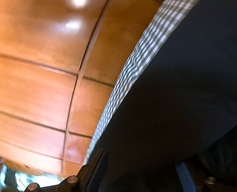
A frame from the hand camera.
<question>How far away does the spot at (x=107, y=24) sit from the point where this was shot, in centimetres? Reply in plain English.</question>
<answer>The distance from the camera to the spot at (x=107, y=24) is 47 cm.</answer>
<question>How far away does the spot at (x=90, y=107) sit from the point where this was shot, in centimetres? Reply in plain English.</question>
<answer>The distance from the camera to the spot at (x=90, y=107) is 68 cm.</answer>
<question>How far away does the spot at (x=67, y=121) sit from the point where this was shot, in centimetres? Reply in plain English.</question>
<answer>The distance from the camera to the spot at (x=67, y=121) is 73 cm.</answer>
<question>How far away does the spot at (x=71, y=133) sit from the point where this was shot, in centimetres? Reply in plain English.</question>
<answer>The distance from the camera to the spot at (x=71, y=133) is 78 cm.</answer>
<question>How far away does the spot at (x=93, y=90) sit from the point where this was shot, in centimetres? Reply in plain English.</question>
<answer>The distance from the camera to the spot at (x=93, y=90) is 63 cm.</answer>
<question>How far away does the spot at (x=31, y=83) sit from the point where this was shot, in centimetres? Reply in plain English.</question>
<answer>The distance from the camera to the spot at (x=31, y=83) is 59 cm.</answer>
